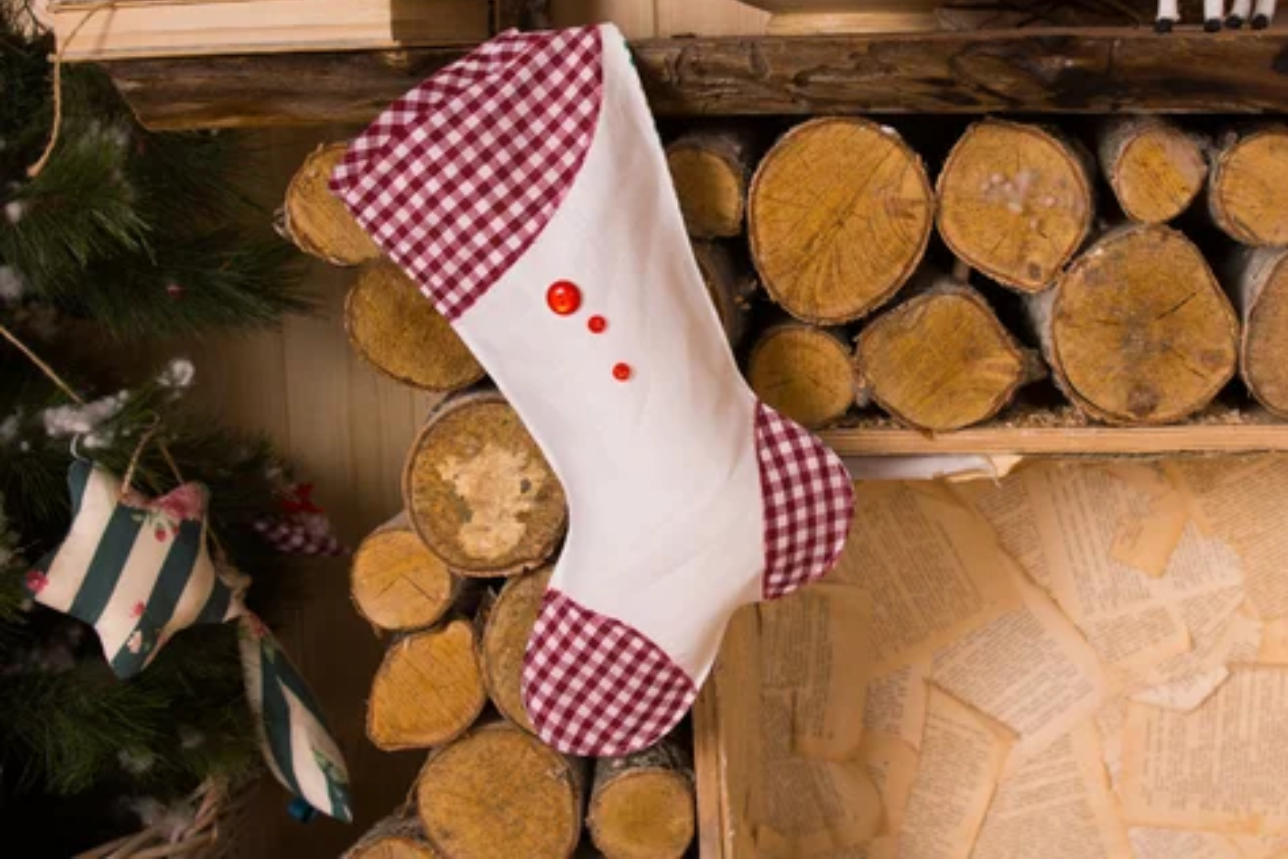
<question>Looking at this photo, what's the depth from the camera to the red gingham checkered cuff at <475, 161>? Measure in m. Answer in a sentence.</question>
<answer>Looking through the camera, the red gingham checkered cuff at <475, 161> is about 1.517 m away.</answer>
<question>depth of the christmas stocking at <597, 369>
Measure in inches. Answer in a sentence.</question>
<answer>The christmas stocking at <597, 369> sits 60.0 in from the camera.</answer>
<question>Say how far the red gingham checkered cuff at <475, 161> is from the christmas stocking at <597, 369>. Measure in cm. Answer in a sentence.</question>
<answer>A straight line from the red gingham checkered cuff at <475, 161> to the christmas stocking at <597, 369> would be 13.2 cm long.</answer>
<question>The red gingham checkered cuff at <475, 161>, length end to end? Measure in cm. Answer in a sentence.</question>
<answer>The longest measurement of the red gingham checkered cuff at <475, 161> is around 16.8 cm.</answer>
